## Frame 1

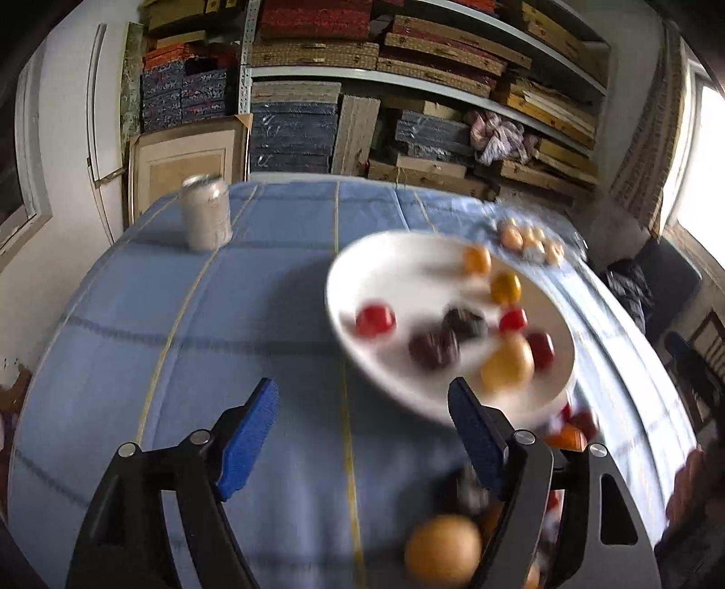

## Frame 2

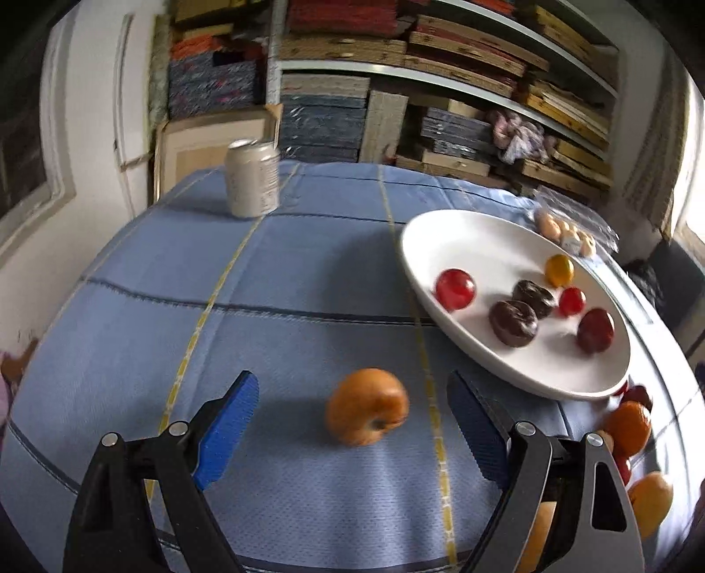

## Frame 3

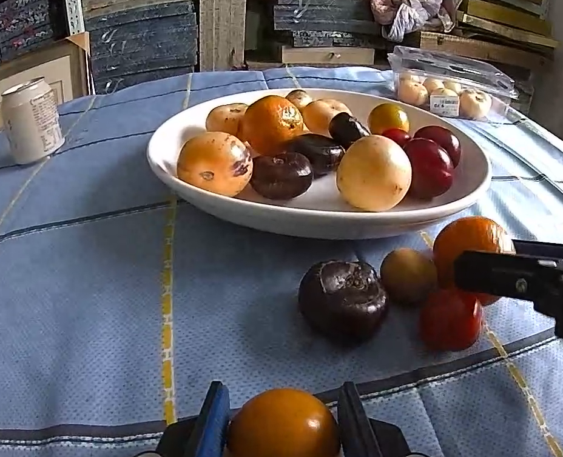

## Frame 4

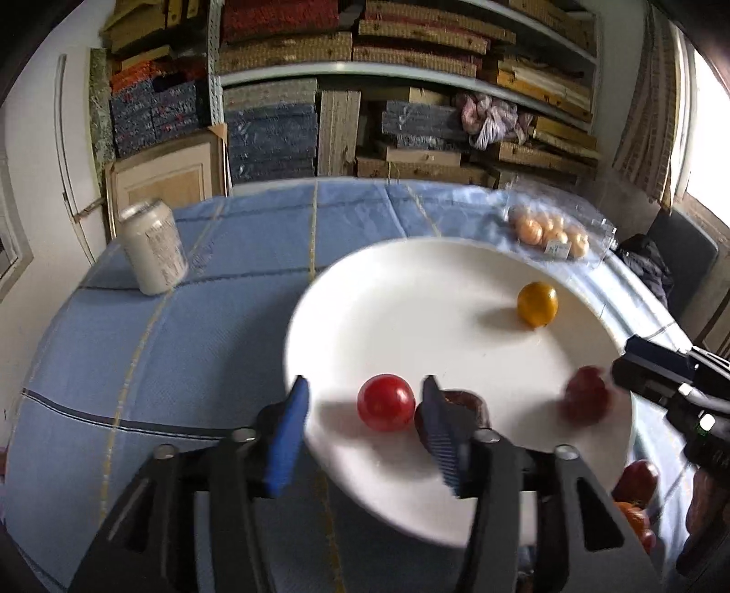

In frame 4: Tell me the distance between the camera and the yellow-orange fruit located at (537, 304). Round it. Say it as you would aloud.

Eight inches

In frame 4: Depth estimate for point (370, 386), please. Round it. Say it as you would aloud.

Five inches

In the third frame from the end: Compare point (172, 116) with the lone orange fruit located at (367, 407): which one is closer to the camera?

The lone orange fruit located at (367, 407)

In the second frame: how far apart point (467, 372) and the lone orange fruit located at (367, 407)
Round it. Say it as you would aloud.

Four inches

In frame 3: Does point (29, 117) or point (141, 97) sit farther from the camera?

Point (141, 97)

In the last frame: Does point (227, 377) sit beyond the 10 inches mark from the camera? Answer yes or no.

No

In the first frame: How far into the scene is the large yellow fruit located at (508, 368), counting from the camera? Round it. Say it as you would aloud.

Seven inches

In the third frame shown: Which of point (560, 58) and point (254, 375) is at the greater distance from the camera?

Point (560, 58)

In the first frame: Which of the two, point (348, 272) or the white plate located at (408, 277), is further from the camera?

The white plate located at (408, 277)

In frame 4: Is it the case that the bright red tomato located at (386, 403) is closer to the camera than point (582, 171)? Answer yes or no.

Yes

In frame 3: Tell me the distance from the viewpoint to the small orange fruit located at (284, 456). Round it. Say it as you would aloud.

Four inches

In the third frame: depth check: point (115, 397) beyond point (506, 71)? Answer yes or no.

No

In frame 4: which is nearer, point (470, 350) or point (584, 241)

Point (470, 350)

